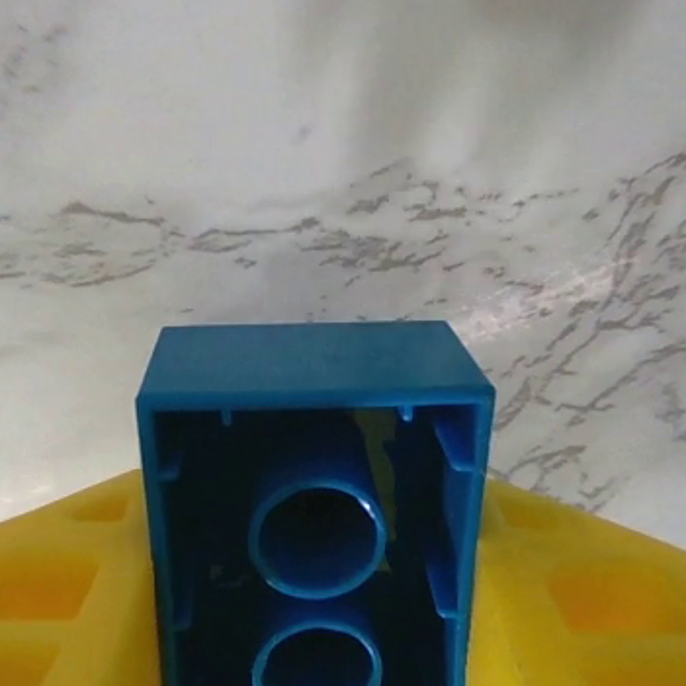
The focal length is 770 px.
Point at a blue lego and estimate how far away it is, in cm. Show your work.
Pixel: (317, 452)
Edges: (151, 536), (475, 536)
Apparent span = 475 − 151 = 324 px
True span ≈ 3.0 cm
Depth = focal length × true span ÷ apparent span = 770 × 3.0 ÷ 324 = 7.1 cm
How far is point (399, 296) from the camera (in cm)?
10.9
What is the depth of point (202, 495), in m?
0.083
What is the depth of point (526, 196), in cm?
10.8
